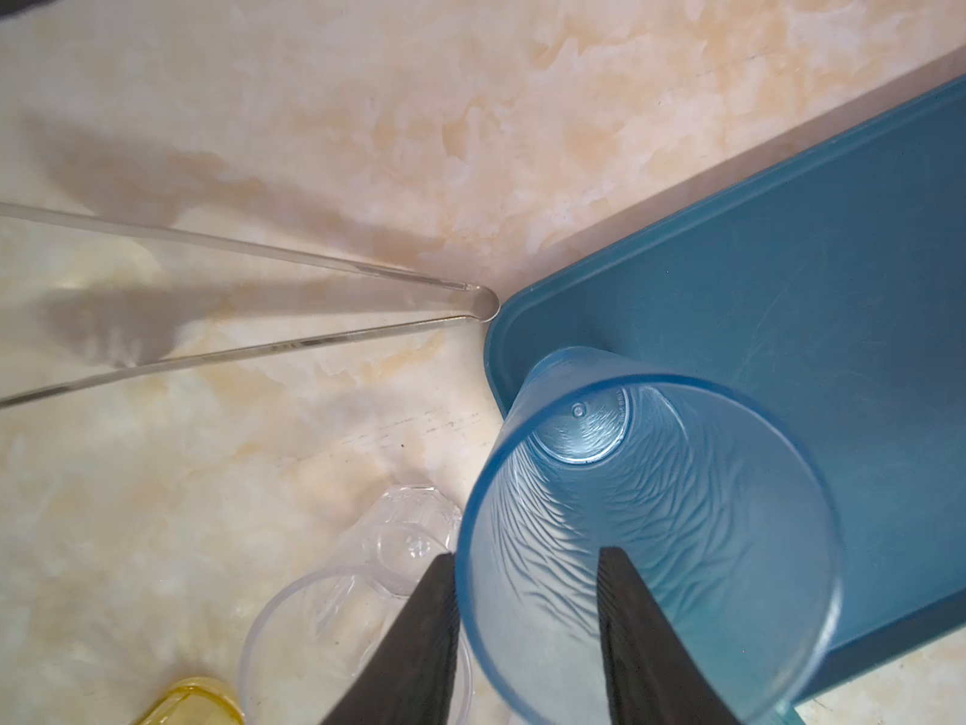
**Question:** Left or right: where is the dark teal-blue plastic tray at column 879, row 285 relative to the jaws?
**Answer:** right

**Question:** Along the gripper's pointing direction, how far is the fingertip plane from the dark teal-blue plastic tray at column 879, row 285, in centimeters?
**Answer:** about 15 cm

